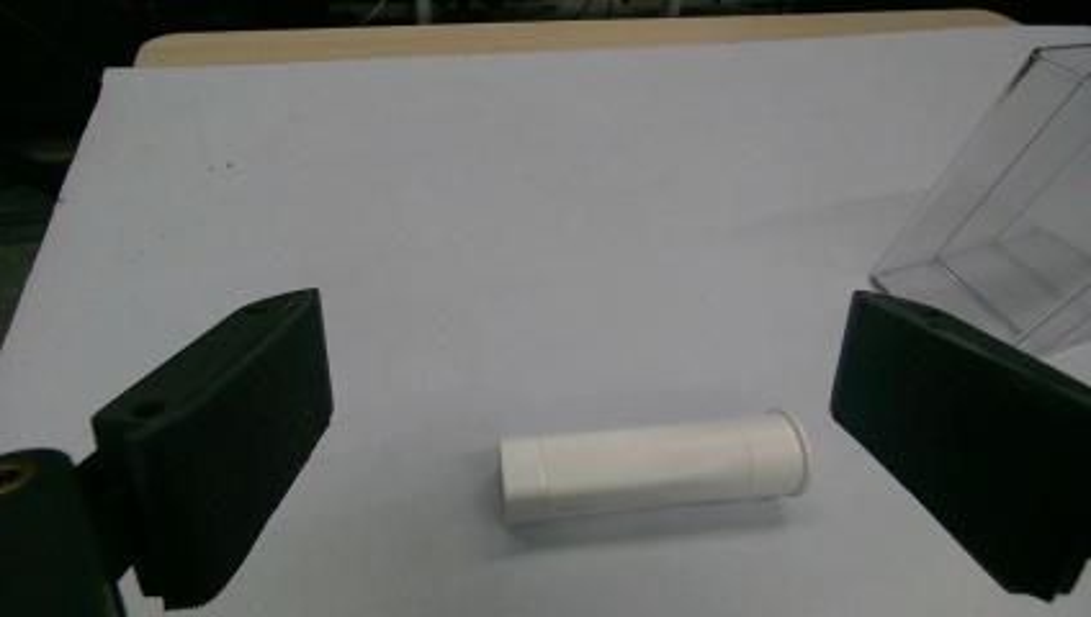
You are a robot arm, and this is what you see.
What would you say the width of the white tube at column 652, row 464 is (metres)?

0.023 metres wide.

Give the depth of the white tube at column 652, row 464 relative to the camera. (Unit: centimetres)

15.8 centimetres.

